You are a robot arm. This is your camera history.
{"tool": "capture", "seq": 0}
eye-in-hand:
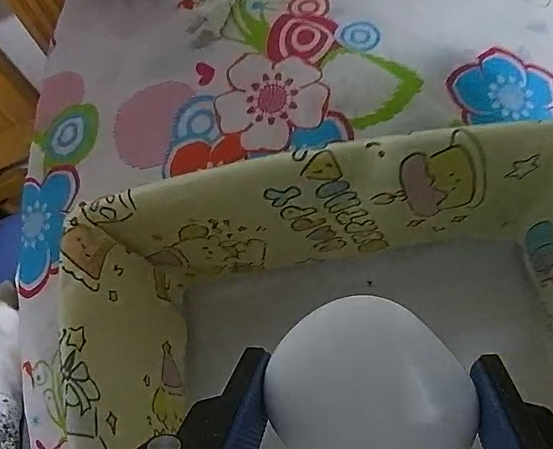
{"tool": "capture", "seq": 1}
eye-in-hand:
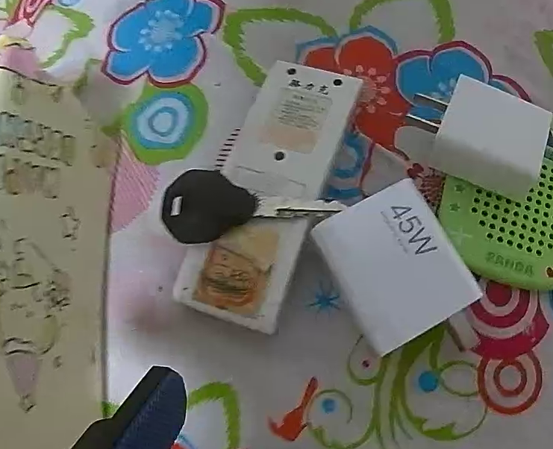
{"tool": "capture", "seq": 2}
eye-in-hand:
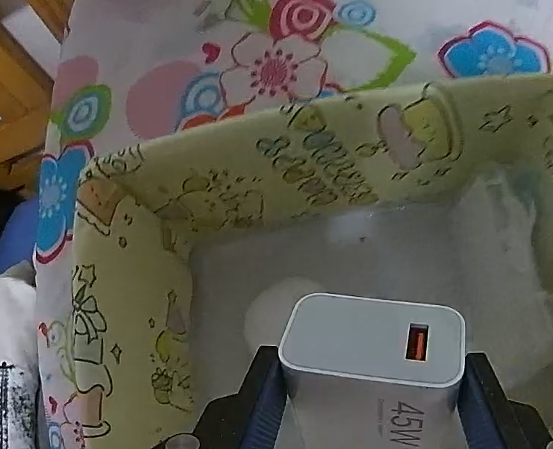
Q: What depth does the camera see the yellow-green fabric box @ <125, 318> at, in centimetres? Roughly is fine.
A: 17 cm
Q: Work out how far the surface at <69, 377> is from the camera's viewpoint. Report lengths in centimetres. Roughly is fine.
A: 24 cm
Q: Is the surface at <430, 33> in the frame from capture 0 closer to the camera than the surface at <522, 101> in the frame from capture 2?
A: No
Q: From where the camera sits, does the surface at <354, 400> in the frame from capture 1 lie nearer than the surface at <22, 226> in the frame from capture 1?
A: No
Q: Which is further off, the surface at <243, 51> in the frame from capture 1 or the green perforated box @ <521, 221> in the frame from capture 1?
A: The surface at <243, 51> in the frame from capture 1
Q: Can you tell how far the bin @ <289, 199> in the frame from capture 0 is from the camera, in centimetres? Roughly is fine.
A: 15 cm
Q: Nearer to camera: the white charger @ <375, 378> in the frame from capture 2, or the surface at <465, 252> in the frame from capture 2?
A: The white charger @ <375, 378> in the frame from capture 2
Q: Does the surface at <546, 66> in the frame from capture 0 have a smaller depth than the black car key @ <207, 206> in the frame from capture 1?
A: No
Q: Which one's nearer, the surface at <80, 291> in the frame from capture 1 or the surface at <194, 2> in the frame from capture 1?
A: The surface at <80, 291> in the frame from capture 1
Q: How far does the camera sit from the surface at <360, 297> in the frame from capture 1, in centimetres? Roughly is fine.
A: 17 cm
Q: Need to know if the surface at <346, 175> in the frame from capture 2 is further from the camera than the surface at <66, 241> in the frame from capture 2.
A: No
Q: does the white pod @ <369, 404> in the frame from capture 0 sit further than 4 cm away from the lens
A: Yes
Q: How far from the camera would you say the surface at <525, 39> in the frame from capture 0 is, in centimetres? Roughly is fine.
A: 26 cm
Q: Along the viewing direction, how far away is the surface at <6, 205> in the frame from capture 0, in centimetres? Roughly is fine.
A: 71 cm
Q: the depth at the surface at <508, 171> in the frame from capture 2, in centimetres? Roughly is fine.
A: 17 cm
